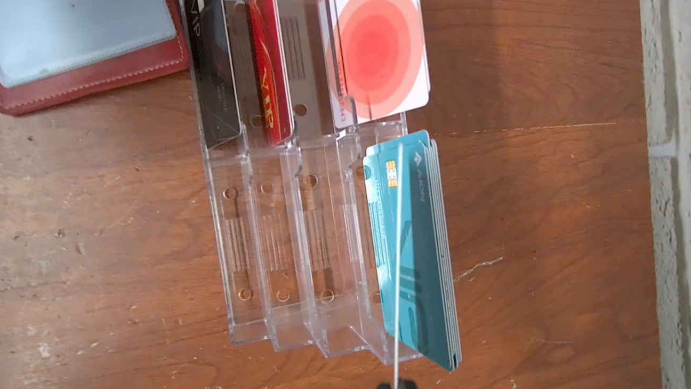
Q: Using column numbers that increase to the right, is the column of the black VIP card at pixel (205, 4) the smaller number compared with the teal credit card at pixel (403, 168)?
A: Yes
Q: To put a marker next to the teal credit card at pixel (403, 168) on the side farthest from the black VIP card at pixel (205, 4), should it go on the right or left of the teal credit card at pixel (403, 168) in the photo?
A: Right
